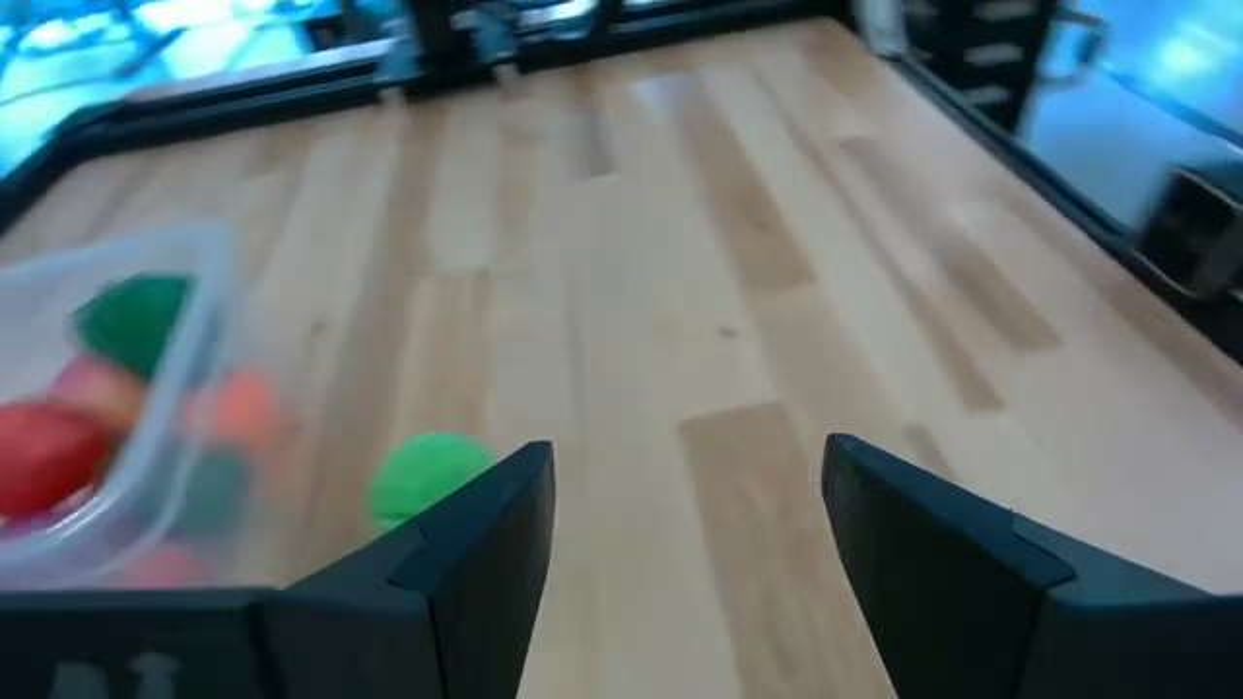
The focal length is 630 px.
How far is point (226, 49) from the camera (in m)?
3.065
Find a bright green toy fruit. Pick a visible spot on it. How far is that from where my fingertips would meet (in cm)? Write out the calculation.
Where the fingertips would meet: pixel (686, 466), depth ~ 11.0 cm
Bright green toy fruit: pixel (430, 466), depth ~ 22.7 cm
Ahead = object depth - fingertip depth = 22.7 - 11.0 = 11.7 cm
Right of the fingertips ~ -8.1 cm
Down from the fingertips ~ 2.1 cm
Total distance = sqrt(ahead**2 + right**2 + down**2) = sqrt(11.7**2 + (-8.1)**2 + 2.1**2) = 14.4 cm
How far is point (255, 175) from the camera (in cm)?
52.3
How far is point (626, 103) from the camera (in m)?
0.524
